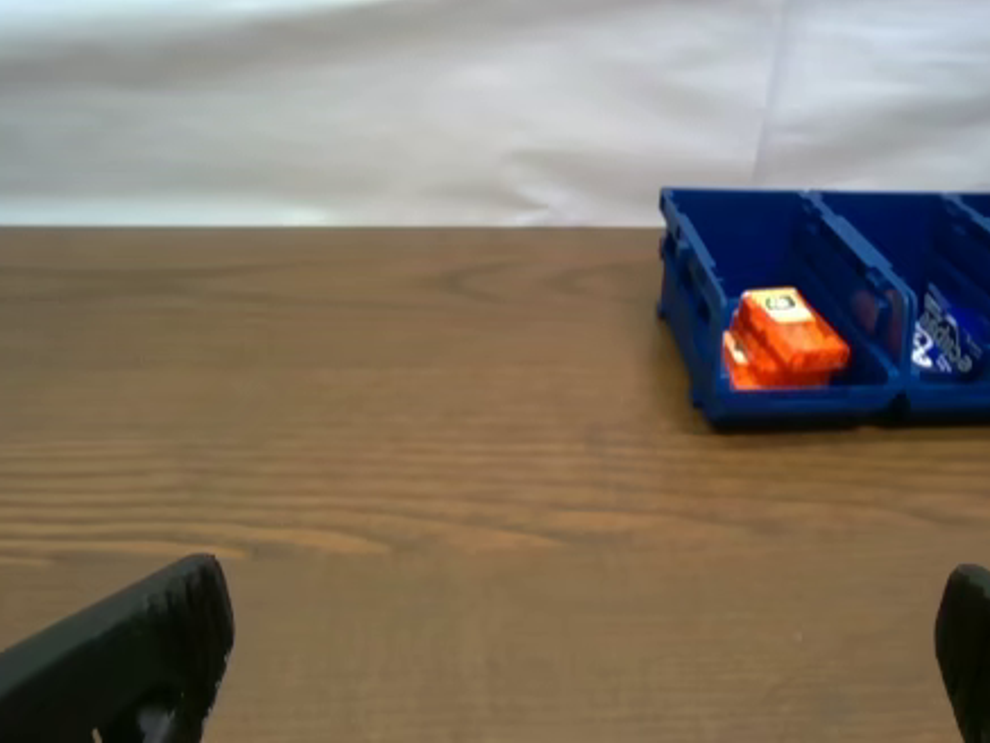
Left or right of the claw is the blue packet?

right

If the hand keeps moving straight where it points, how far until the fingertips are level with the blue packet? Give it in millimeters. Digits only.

322

